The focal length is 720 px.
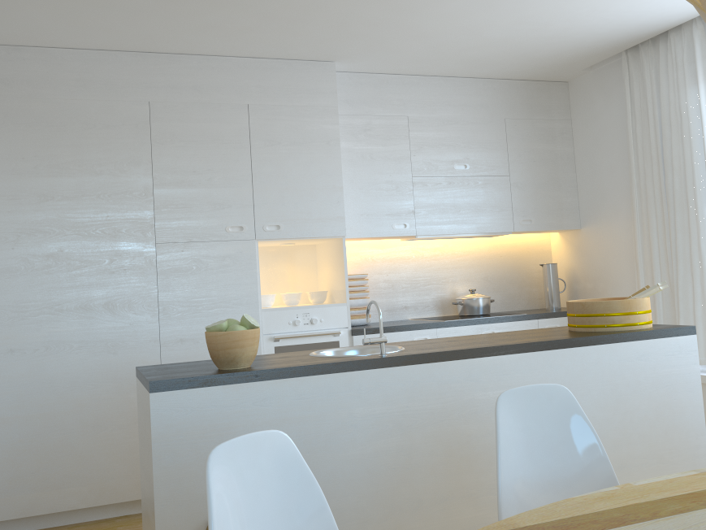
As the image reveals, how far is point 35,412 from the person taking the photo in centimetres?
394

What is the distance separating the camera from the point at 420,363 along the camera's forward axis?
2.80 metres

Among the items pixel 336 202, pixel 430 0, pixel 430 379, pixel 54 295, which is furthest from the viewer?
pixel 336 202

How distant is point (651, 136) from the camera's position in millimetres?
4727

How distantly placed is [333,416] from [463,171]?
9.72ft

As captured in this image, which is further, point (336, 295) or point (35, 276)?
point (336, 295)

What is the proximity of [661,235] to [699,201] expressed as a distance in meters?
0.38

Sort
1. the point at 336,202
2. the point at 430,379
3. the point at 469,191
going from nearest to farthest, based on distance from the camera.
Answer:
the point at 430,379, the point at 336,202, the point at 469,191

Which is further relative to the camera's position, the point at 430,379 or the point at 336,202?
the point at 336,202

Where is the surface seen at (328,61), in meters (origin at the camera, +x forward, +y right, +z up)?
(4.66, -0.16, 1.34)

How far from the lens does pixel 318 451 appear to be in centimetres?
263

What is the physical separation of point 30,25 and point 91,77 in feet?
1.57

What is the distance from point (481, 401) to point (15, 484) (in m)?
2.61

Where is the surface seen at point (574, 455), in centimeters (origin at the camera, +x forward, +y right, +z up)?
(214, 65, -56)

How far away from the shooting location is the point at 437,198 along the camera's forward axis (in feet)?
16.8

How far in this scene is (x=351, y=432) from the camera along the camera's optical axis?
268cm

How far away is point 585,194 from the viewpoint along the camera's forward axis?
5476 mm

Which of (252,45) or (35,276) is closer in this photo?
(35,276)

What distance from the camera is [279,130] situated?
4.51 m

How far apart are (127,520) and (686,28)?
4421 mm

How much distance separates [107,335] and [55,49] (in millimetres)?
1671

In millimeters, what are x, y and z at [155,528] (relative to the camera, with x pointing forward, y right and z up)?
(2418, -657, -875)

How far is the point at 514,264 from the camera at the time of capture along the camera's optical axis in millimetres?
5776
